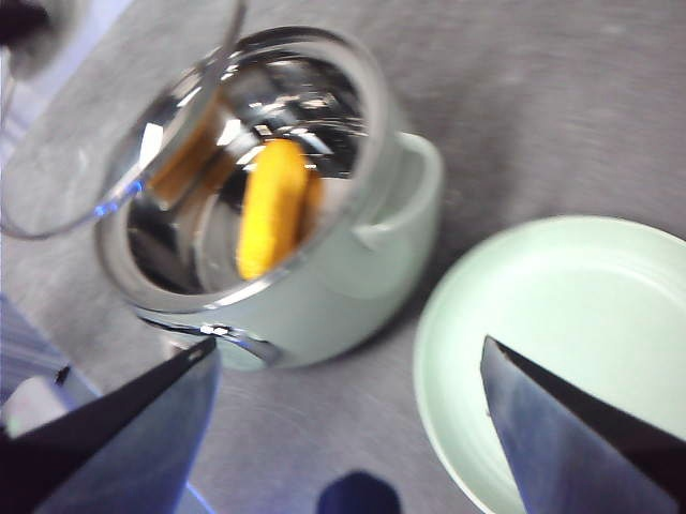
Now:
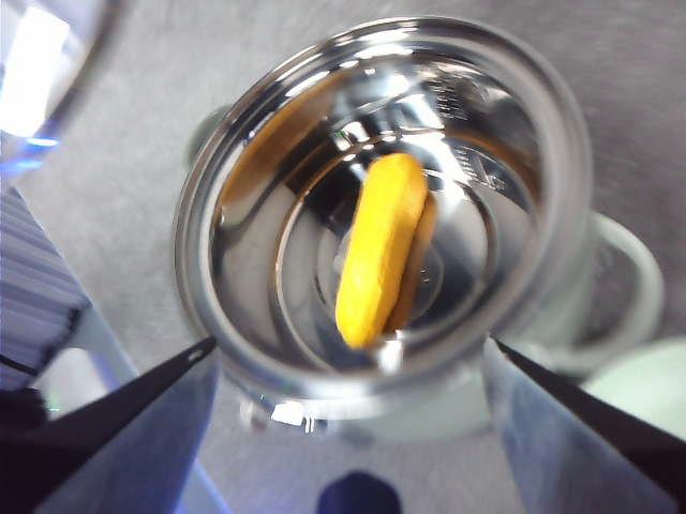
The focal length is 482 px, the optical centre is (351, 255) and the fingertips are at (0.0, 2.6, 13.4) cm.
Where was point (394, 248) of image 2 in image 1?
[282, 208]
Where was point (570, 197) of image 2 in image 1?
[379, 120]
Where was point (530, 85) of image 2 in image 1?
[347, 60]
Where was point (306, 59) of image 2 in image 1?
[186, 77]
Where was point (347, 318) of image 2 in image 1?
[249, 266]
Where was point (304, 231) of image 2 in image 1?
[219, 220]
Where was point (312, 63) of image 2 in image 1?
[192, 80]
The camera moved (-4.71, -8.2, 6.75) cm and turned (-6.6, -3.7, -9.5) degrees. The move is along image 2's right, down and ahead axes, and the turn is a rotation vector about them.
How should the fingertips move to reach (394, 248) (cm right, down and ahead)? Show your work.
Match in image 1: (282, 208)
Lens distortion: small
Without the rotation = (282, 208) rotated by (6.6, 3.7, 9.5) degrees = (326, 143)
Disparity in y = 143 - 248 = -105 px
Pixels from centre = 143 - 255 = -112 px
Depth = (focal length × move down - pixels from centre × move ahead) / disparity = (482 × (-8.2) - (-112) × 6.75) / (-105) = (-3952.4 - (-756)) / (-105) = -3196.4 / (-105) = 30.4 cm
Right of the camera = (x - centre x) × depth / focal length = (394 - 351) × 30.4 / 482 = 2.7 cm
Down from the camera = (y - centre y) × depth / focal length = (248 - 255) × 30.4 / 482 = -0.4 cm
Offset = (right, down, depth) - fingertips = (2.7, -0.4, 30.4) - (0.0, 2.6, 13.4) = (2.7, -3.0, 17.0) cm
Would closing now pinch that exact spot? no
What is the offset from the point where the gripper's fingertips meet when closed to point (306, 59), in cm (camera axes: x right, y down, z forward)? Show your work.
Match in image 1: (186, 77)
Lens distortion: small
Without the rotation = (186, 77) rotated by (6.6, 3.7, 9.5) degrees = (249, -9)
Disparity in y = -9 - 59 = -68 px
Pixels from centre = -9 - 255 = -264 px
Depth = (focal length × move down - pixels from centre × move ahead) / disparity = (482 × (-8.2) - (-264) × 6.75) / (-68) = (-3952.4 - (-1782)) / (-68) = -2170.4 / (-68) = 31.9 cm
Right of the camera = (x - centre x) × depth / focal length = (306 - 351) × 31.9 / 482 = -3.0 cm
Down from the camera = (y - centre y) × depth / focal length = (59 - 255) × 31.9 / 482 = -13.0 cm
Offset = (right, down, depth) - fingertips = (-3.0, -13.0, 31.9) - (0.0, 2.6, 13.4) = (-3.0, -15.6, 18.5) cm
Would closing now pinch that exact spot? no
